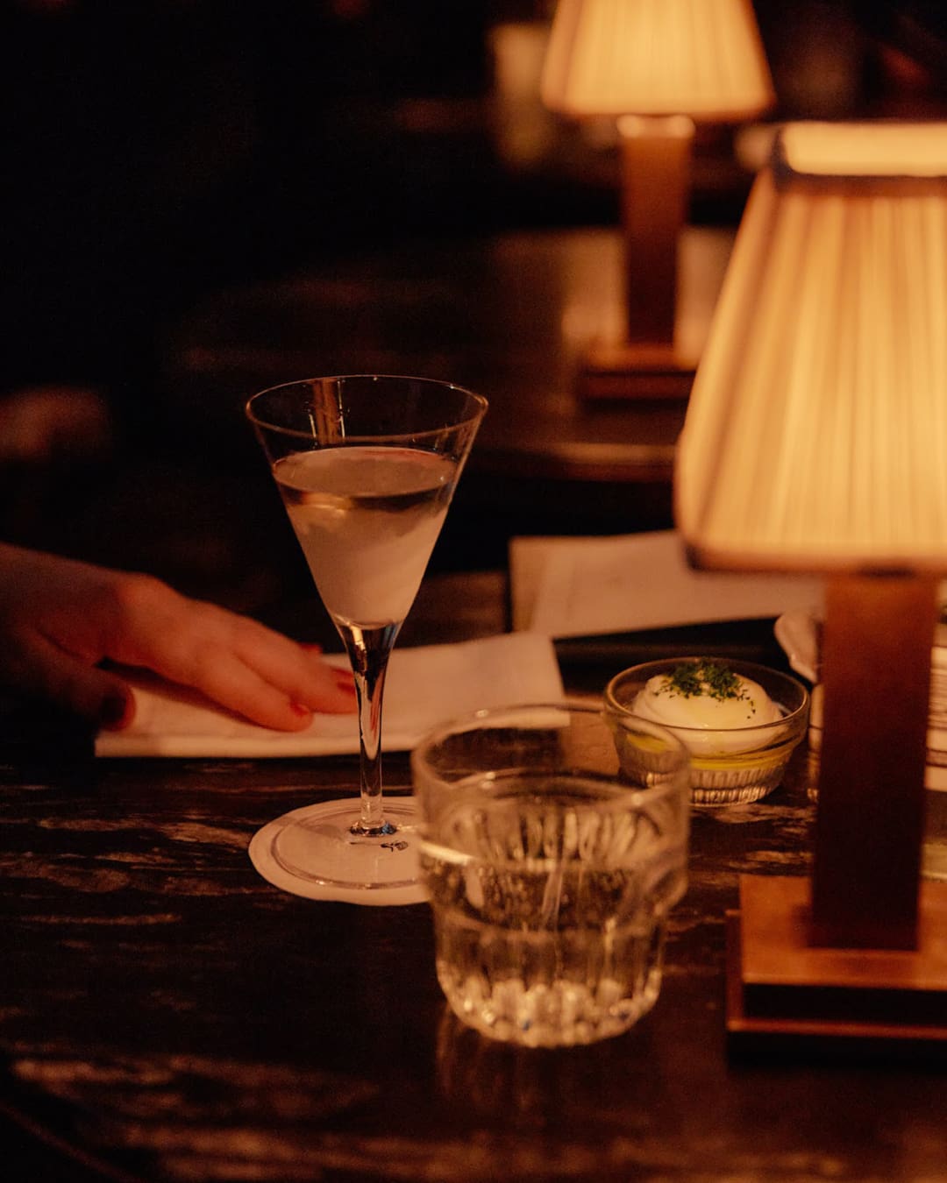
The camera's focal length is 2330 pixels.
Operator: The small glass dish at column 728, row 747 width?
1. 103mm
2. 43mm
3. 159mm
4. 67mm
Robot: 4.
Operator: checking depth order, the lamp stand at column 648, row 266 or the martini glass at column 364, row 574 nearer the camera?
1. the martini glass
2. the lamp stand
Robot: 1.
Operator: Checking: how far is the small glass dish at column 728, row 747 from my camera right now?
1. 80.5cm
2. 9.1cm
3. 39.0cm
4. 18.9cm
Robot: 1.
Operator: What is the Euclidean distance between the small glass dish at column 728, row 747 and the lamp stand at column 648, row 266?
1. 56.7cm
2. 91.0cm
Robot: 1.
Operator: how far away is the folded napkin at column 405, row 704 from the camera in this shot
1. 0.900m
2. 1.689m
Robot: 1.
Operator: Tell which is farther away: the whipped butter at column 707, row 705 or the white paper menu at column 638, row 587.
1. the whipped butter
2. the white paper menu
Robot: 2.
